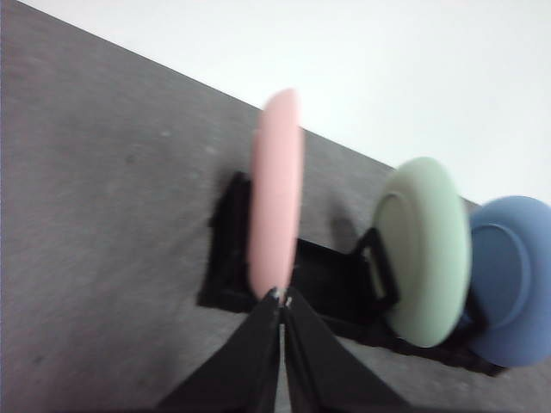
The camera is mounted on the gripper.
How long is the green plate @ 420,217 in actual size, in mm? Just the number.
179
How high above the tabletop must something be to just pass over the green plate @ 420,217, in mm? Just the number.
192
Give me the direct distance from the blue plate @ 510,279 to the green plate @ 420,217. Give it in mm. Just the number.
155
